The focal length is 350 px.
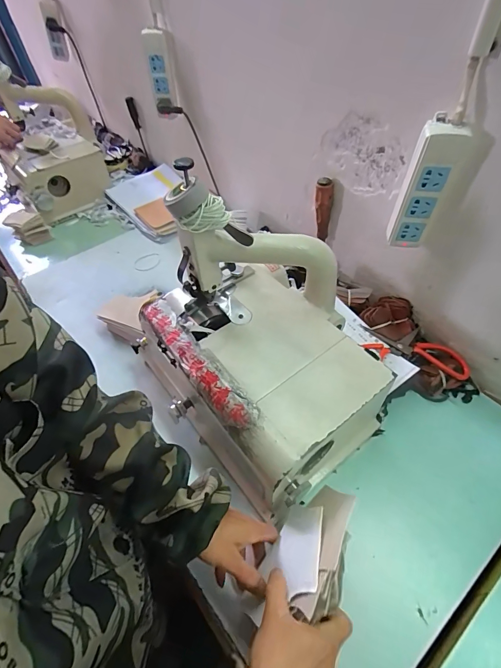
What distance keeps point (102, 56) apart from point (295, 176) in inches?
33.22

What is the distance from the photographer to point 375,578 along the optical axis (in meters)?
0.45

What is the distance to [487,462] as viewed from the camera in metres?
0.53

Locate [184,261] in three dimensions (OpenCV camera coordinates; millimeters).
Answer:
(-91, -101, 489)

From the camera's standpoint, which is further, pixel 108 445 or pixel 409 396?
pixel 409 396

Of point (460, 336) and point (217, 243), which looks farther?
point (460, 336)

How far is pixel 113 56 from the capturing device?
1008mm

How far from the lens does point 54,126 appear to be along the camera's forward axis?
1.08 metres

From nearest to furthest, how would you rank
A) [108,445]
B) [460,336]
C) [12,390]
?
[12,390] < [108,445] < [460,336]

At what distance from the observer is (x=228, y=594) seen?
0.44 m

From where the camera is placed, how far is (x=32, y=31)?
1355 millimetres

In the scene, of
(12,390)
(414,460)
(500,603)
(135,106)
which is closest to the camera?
(12,390)

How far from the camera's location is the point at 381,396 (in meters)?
0.56

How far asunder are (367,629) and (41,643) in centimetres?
36.4

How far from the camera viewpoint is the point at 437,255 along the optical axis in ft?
1.86

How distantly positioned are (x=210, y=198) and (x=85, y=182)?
0.77 m

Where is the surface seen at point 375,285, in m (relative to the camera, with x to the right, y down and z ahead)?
(0.244, -0.094, 0.689)

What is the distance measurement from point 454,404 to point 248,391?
1.237 feet

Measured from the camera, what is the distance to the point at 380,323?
632 millimetres

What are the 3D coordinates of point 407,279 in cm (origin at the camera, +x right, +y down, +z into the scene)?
(28.0, -9.8, 62.9)

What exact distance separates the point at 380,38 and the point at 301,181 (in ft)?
1.08

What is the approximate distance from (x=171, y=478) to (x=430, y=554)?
0.36m

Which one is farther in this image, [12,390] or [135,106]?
[135,106]
